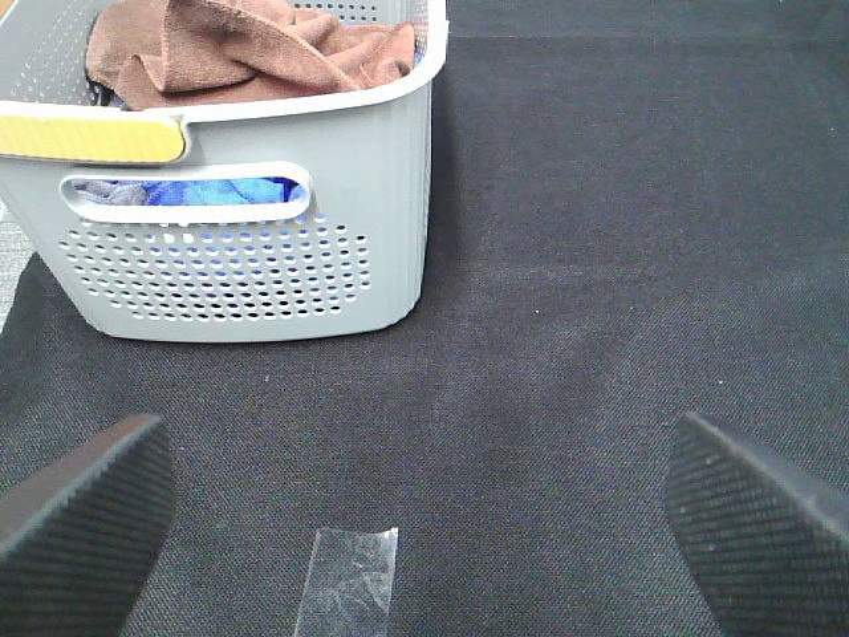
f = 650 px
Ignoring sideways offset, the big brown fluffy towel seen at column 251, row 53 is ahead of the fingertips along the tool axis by 387 millimeters.
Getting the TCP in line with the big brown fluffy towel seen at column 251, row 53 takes 113 millimeters left and 63 millimeters up.
